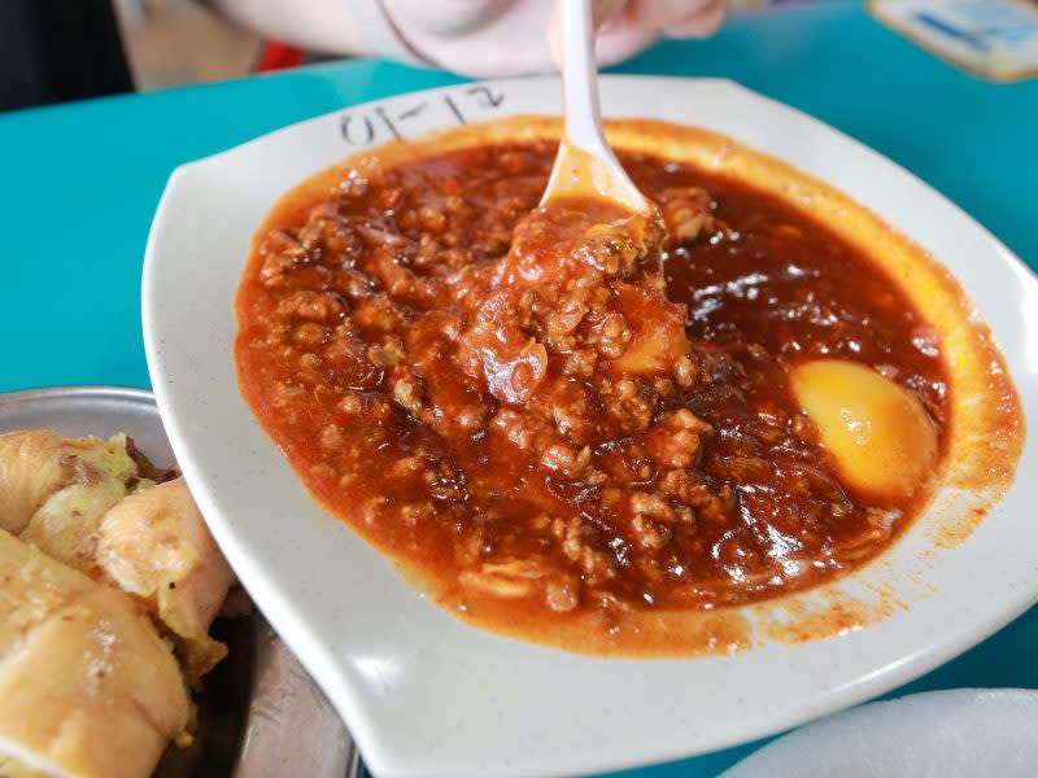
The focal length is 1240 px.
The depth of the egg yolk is 28 cm.
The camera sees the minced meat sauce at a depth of 27 cm.
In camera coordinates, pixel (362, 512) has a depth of 24 cm.
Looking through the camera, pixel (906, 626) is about 23 cm away.
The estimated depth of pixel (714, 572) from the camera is 25 cm.
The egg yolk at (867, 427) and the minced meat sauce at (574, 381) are 7 cm apart.
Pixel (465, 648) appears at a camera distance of 22 cm.
